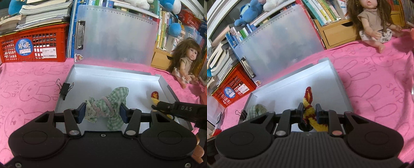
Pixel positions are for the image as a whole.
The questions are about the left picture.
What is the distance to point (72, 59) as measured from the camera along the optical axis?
1.188 feet

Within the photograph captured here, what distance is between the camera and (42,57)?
33.0 cm

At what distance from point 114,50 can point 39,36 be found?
29.6 cm

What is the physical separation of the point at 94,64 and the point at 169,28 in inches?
16.77

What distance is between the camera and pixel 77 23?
26.6 centimetres

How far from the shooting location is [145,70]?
374mm

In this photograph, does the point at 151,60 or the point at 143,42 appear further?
the point at 151,60

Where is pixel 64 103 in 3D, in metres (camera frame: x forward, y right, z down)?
(0.186, -0.081, 0.047)

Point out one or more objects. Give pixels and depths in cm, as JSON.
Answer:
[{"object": "strip", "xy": [154, 96], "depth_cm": 22.6}, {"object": "black binder clip", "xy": [65, 89], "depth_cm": 19.0}, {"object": "red crate", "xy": [33, 42], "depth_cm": 28.0}, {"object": "open grey case", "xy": [129, 77], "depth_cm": 29.9}]

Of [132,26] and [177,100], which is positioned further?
[132,26]

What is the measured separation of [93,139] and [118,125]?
0.337 feet

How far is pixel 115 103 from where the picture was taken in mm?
144

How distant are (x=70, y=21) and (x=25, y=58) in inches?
9.75

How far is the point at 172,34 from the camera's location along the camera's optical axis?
0.36 metres

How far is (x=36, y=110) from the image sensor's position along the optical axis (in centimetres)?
17.0

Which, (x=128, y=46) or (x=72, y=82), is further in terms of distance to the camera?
(x=128, y=46)

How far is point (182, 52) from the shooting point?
34.1cm

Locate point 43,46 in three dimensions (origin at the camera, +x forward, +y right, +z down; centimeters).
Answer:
(29.7, -22.6, -13.3)
